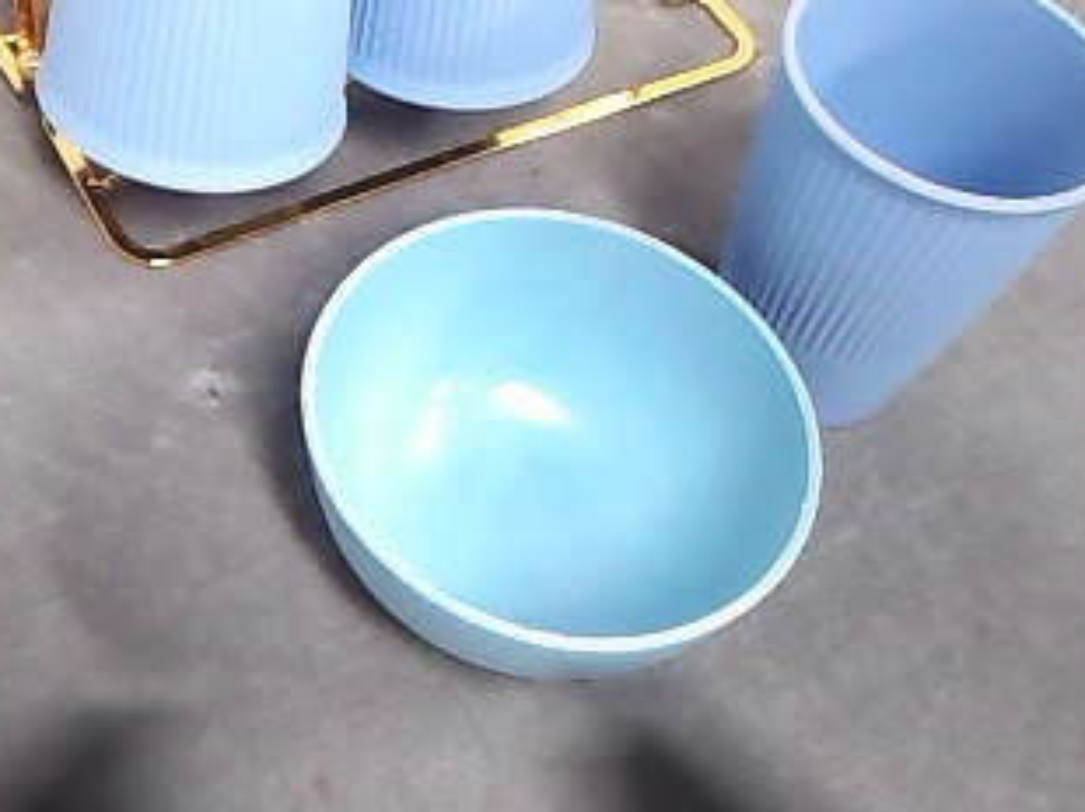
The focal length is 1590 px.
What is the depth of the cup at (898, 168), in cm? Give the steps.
Real size ≈ 7.5 cm
Opposite edges: (784, 54), (1009, 279)
Size in the image = √((1009 - 784)² + (279 - 54)²) = 318 px
Depth = focal length × real size / size in the image = 1590 × 7.5 / 318 = 37.5 cm
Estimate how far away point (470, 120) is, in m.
0.50
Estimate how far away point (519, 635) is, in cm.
32.4
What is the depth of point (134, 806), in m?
0.35
